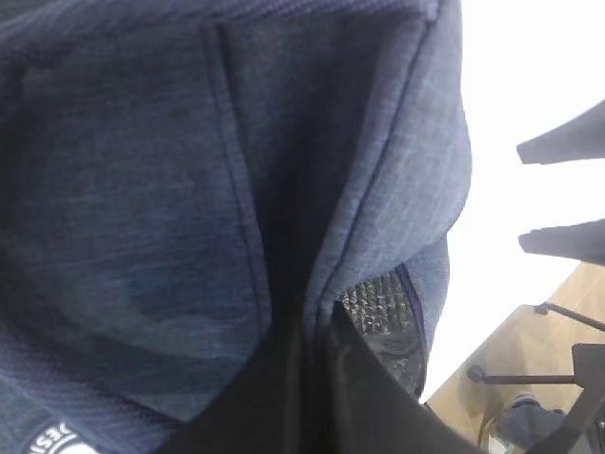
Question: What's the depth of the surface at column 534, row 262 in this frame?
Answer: 551 mm

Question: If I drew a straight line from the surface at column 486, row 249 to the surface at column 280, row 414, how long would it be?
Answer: 463 mm

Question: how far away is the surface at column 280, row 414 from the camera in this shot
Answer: 72 mm

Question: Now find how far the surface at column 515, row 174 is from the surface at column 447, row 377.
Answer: 230 mm

